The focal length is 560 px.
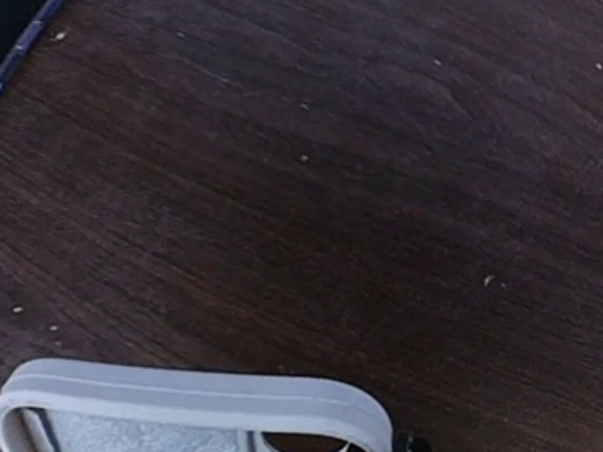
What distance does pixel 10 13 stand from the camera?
0.911ft

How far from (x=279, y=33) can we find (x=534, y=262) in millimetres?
180

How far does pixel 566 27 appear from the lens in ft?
0.962

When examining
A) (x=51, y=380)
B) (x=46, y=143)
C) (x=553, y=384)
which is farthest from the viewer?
(x=46, y=143)

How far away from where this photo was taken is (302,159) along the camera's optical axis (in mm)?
270

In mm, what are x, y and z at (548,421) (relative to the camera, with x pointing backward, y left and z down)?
(-239, -115, 98)

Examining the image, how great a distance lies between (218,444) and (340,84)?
219 mm

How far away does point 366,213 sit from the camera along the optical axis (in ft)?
0.864

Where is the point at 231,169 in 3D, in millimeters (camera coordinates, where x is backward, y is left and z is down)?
(-268, 34, -27)

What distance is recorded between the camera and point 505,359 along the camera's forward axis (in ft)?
0.811

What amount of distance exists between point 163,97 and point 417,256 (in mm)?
151

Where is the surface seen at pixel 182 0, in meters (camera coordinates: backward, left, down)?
(-0.292, 0.070, -0.125)

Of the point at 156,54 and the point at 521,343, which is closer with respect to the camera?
the point at 521,343

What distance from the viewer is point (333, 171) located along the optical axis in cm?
26.8

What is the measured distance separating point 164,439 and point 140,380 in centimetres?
1.5

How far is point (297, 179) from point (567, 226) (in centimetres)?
14.0

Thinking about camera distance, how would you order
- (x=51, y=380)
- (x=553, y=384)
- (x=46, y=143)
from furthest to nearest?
1. (x=46, y=143)
2. (x=553, y=384)
3. (x=51, y=380)

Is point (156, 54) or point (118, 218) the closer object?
point (118, 218)

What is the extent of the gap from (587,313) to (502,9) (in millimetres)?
182

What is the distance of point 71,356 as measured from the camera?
0.245 m

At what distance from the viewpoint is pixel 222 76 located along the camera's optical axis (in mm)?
280

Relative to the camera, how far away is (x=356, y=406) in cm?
8.6
